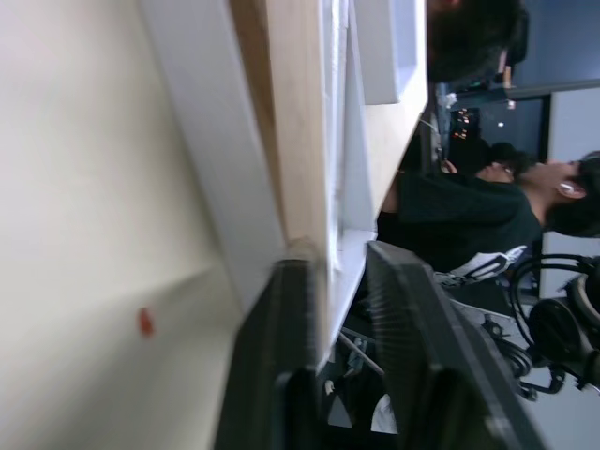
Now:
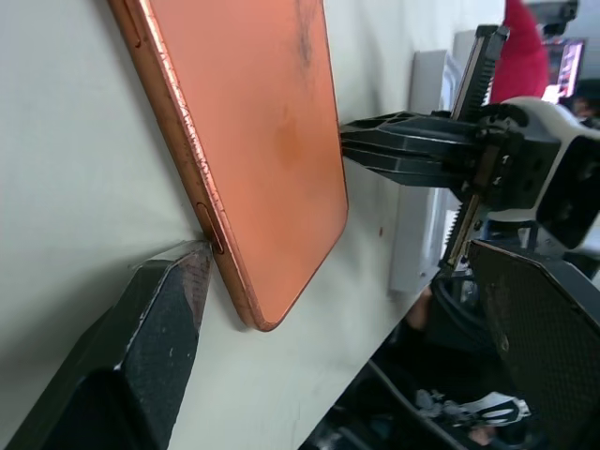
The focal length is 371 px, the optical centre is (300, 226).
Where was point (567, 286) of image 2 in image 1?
on the gripper
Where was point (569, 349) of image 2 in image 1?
on the gripper
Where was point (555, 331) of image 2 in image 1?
on the gripper
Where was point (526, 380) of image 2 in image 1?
on the gripper
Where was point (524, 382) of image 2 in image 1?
on the gripper
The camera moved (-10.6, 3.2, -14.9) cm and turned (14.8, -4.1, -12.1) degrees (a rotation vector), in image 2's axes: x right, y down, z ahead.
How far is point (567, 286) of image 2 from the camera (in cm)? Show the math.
In image 1: it moves with the camera, so can't triangulate
Depth by eye: about 6.7 cm
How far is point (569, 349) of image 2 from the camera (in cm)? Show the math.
In image 1: it moves with the camera, so can't triangulate
Depth by eye: about 6.3 cm
